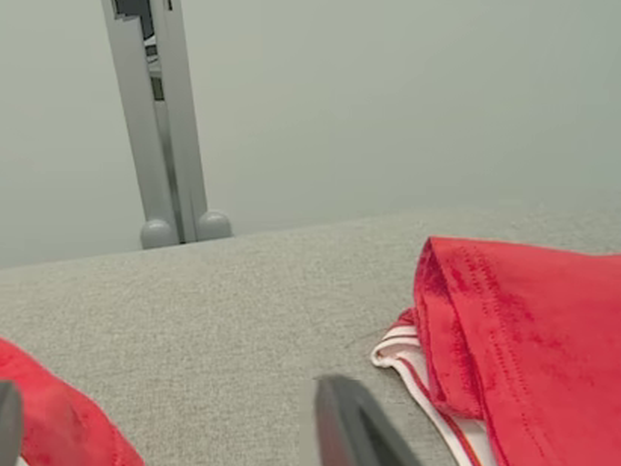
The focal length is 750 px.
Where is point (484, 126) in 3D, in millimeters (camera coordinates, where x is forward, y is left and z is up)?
(893, -182, 111)

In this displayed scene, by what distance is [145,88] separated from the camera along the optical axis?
83.2cm

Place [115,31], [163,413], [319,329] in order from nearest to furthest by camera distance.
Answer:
[163,413]
[319,329]
[115,31]

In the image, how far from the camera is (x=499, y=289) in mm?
350

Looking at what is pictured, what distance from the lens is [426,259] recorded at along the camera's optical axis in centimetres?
37.8

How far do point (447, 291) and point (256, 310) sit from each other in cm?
10.7

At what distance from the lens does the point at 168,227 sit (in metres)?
0.898

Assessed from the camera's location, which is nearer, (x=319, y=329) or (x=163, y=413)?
(x=163, y=413)

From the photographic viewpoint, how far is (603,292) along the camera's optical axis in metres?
0.339

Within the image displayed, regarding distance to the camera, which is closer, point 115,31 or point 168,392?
point 168,392

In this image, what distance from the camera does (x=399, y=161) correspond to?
899 mm

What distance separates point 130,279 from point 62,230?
45.0 centimetres

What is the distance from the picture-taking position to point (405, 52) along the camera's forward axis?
0.848 meters

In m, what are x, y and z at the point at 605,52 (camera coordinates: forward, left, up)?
(0.873, -0.293, 0.179)

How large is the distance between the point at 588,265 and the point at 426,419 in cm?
9.6

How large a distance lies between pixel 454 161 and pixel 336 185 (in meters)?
0.130

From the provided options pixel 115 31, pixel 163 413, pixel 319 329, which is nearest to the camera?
pixel 163 413

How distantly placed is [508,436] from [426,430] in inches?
1.46

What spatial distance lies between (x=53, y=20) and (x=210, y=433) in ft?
1.995

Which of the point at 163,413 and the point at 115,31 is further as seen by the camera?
the point at 115,31

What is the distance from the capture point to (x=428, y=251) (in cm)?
37.9

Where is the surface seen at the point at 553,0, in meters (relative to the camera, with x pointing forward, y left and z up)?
(0.846, -0.234, 0.226)

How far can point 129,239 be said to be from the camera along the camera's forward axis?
2.933 feet
